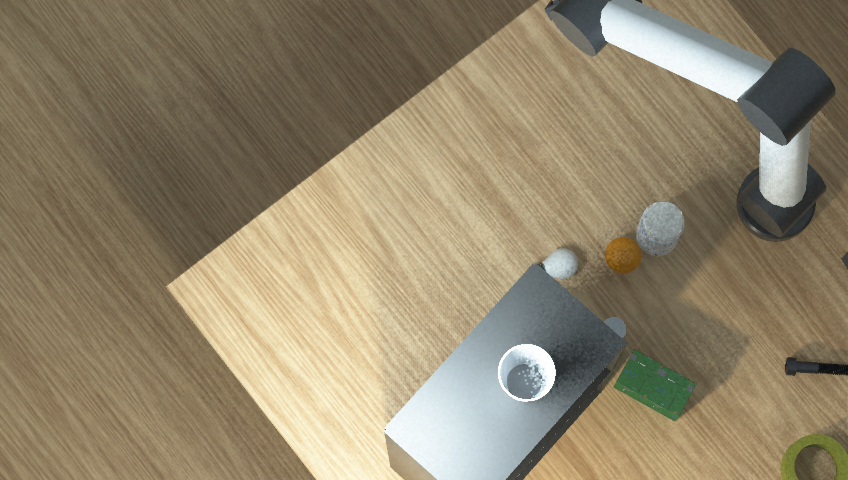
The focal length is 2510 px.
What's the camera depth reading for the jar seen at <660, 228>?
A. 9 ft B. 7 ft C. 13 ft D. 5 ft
C

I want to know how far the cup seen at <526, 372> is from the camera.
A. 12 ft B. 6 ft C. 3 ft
A

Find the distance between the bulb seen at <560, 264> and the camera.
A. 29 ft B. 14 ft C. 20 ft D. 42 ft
B

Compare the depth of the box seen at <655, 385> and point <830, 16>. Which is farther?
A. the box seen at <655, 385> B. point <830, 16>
B

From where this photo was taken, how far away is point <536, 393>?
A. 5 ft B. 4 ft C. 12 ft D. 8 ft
C

